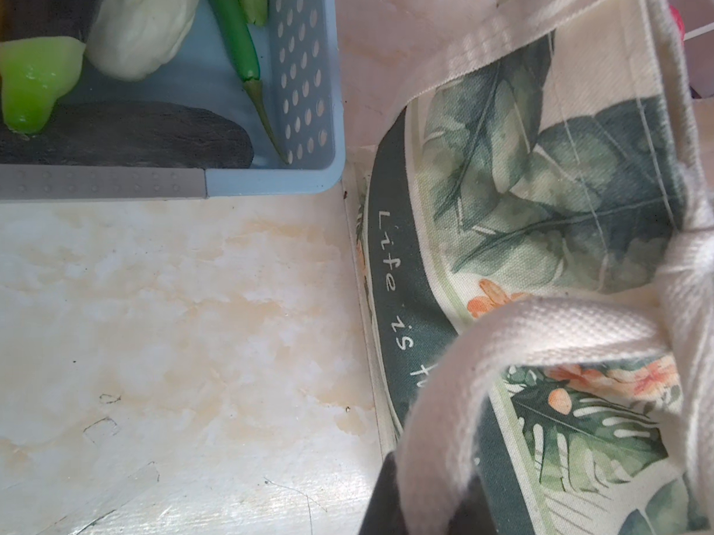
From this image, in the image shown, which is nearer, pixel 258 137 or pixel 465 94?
pixel 465 94

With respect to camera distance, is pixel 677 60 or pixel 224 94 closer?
pixel 677 60

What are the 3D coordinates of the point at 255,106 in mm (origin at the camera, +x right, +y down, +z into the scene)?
(-61, -94, 252)

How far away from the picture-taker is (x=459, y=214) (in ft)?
0.512

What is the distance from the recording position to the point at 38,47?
168 mm

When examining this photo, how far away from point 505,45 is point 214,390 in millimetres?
238

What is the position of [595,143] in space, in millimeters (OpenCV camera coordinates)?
(66, -32, 98)

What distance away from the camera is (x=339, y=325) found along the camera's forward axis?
0.295 m

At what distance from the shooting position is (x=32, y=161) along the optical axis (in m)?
0.193

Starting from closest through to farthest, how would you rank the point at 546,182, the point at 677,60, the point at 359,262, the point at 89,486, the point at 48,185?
the point at 677,60 < the point at 546,182 < the point at 48,185 < the point at 89,486 < the point at 359,262

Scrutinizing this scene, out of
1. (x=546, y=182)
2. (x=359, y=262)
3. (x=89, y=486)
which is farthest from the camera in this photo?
(x=359, y=262)

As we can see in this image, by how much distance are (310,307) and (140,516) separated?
5.50 inches

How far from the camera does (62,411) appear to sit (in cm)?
22.8

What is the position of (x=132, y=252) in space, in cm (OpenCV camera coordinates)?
(-12.1, -0.8, 23.9)

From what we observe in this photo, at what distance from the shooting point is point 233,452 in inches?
10.43

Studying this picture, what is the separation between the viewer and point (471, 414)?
7.8 centimetres

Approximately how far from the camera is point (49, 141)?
7.57 inches

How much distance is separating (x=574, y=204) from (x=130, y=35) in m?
0.212

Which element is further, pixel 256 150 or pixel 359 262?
pixel 359 262

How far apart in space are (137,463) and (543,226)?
244 millimetres

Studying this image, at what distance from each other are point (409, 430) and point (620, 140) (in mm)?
86

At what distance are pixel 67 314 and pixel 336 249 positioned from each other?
151 millimetres

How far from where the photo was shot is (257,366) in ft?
0.887
